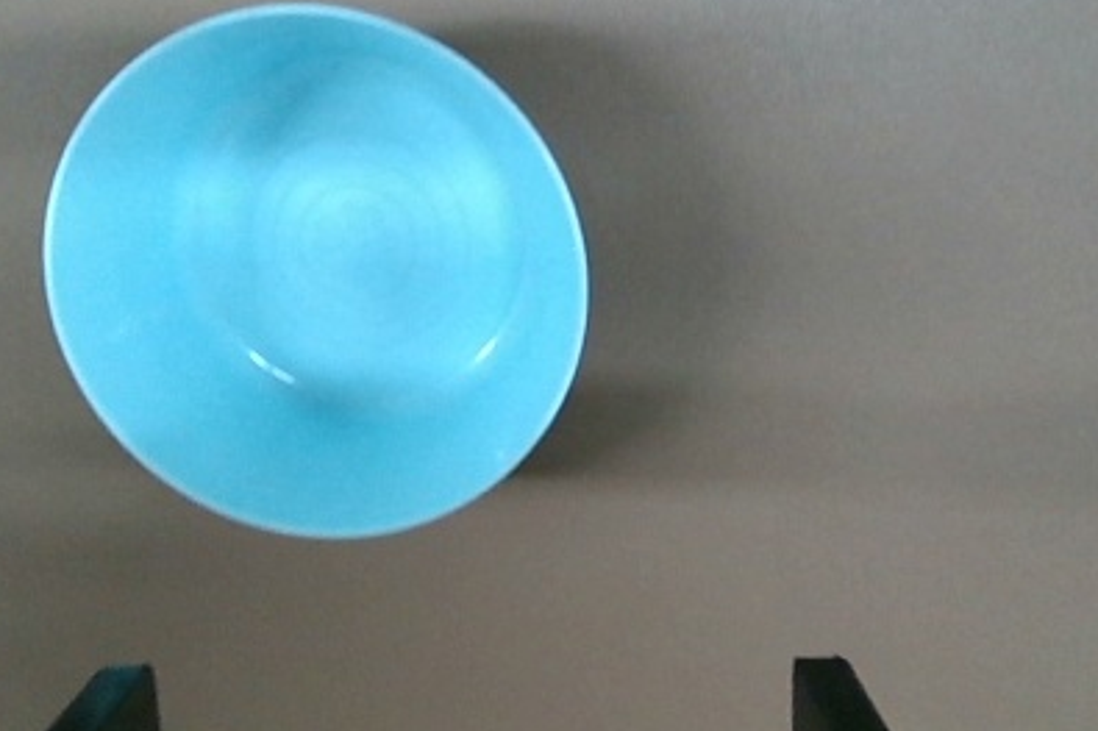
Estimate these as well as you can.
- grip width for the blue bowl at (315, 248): 0.12 m
